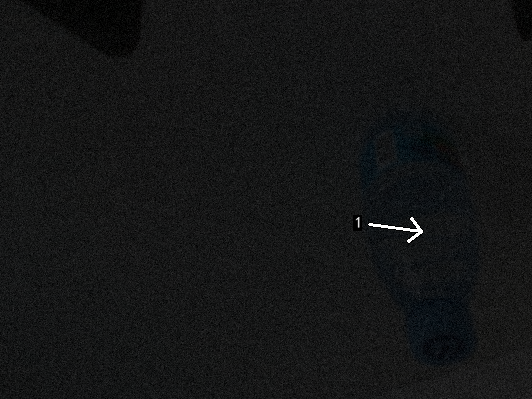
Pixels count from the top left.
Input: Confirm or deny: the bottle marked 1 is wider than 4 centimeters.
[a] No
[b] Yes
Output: [b]
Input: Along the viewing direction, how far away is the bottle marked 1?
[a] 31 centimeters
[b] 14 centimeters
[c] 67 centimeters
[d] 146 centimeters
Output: [a]
